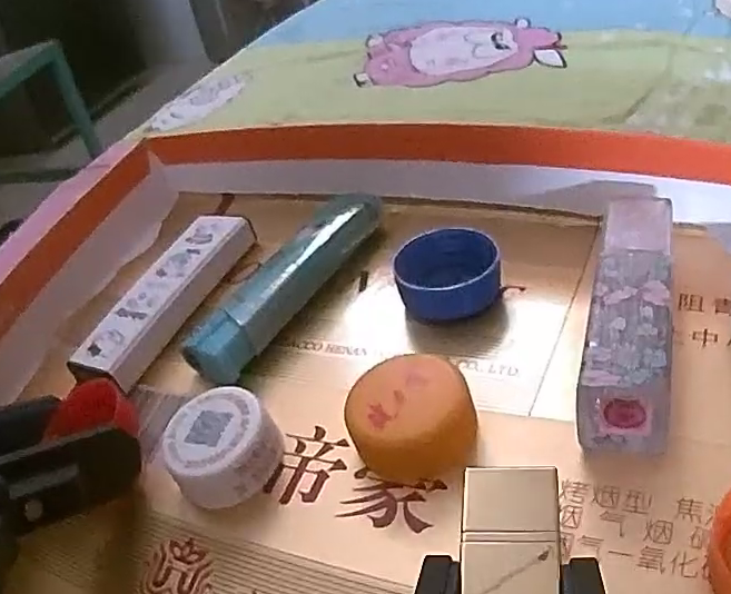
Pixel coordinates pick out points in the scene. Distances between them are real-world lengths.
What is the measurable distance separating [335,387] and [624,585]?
9.1 centimetres

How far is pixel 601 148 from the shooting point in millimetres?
196

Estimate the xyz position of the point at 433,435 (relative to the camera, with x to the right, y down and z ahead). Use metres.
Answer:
(0.014, 0.030, 0.146)

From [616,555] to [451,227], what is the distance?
128mm

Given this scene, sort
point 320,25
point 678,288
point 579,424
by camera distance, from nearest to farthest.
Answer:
point 579,424
point 678,288
point 320,25

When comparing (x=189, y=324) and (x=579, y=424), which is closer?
(x=579, y=424)

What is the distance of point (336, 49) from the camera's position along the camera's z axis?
410 millimetres

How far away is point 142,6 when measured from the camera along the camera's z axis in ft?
8.57

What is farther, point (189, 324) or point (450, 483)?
point (189, 324)

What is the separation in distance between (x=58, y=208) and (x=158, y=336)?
16.4cm

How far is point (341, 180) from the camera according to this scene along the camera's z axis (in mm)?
248

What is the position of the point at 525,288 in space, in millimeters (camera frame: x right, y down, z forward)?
(45, -3, 193)

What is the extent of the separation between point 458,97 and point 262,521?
0.23 meters

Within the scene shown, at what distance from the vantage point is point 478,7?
422mm

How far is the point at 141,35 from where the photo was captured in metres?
2.67

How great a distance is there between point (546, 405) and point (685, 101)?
0.18m

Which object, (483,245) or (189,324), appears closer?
(483,245)

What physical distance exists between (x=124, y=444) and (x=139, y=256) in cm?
11.9

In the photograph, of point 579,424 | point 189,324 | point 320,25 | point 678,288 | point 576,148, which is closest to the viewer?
point 579,424

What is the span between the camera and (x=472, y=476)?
125mm

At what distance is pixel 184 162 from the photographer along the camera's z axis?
278mm

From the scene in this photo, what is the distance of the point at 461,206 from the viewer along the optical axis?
23.2cm

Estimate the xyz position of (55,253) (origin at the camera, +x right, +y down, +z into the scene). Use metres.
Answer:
(-0.119, -0.020, 0.243)
